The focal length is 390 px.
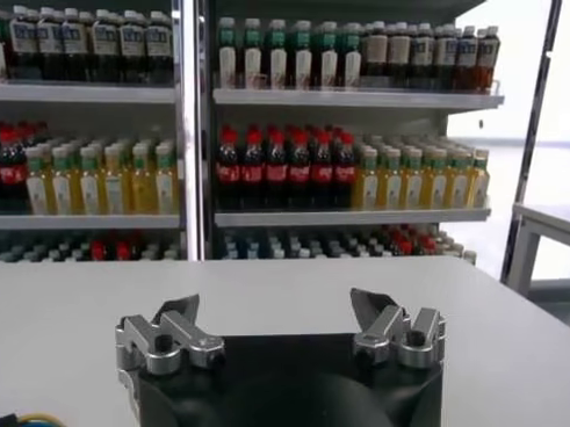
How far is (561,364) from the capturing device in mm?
399

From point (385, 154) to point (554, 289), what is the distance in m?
1.652

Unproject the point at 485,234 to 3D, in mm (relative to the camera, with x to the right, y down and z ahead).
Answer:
(980, 106, 1919)

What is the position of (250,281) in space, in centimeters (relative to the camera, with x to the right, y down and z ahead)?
(-5.1, 9.9, 55.8)

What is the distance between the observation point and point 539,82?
43.21 inches

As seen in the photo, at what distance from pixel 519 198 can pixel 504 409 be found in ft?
3.233

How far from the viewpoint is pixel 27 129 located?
3.766 feet

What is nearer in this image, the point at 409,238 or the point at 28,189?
the point at 28,189

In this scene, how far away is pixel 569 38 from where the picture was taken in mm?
1823

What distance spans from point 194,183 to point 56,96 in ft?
1.501

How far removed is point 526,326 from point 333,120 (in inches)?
44.09

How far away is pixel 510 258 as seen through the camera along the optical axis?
3.920 feet

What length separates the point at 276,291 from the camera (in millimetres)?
530

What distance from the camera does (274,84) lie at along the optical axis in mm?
1124

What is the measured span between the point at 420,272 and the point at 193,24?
2.469ft

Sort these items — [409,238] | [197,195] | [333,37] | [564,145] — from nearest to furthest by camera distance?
[197,195], [333,37], [409,238], [564,145]

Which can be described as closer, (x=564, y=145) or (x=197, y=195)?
(x=197, y=195)

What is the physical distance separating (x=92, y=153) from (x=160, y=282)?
708mm

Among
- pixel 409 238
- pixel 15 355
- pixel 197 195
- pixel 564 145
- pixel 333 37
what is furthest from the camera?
pixel 564 145

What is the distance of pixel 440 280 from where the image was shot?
587mm

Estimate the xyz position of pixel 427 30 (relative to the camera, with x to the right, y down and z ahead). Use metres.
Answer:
(0.418, -0.536, 1.150)

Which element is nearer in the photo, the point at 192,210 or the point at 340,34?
the point at 192,210

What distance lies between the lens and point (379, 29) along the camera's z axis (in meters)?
1.130
